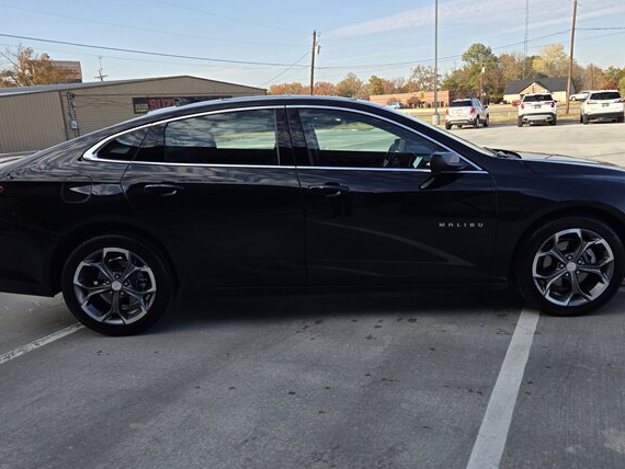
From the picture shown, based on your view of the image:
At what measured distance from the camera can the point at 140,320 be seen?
14.5 feet

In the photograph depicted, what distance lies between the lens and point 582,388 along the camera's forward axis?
3224 mm

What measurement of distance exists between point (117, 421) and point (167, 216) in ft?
4.97

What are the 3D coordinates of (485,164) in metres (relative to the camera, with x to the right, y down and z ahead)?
(1.22, -0.49, 4.23)

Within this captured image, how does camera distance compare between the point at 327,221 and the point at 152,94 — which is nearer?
the point at 327,221

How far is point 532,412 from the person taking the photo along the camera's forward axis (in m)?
3.01

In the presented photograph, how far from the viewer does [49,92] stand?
44.0 metres

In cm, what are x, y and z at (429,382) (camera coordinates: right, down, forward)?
(66, 84, 341)

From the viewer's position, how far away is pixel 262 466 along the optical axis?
8.95 ft

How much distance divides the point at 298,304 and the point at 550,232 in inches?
80.7

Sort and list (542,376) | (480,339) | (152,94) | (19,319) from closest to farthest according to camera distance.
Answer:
(542,376) → (480,339) → (19,319) → (152,94)

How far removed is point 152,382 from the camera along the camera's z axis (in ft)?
12.1

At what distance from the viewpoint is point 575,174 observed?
4.20m

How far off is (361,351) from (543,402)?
1216 mm

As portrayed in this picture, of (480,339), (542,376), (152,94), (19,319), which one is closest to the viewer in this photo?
(542,376)

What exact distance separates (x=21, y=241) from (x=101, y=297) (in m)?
0.67

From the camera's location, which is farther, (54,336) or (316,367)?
(54,336)

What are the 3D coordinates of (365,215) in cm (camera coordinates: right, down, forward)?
(37, -13, 417)

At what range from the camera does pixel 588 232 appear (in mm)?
4168

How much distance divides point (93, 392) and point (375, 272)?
1945 mm

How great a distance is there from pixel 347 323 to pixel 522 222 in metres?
1.44

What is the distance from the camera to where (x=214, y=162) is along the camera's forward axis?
4.30 m

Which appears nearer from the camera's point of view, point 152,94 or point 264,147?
point 264,147
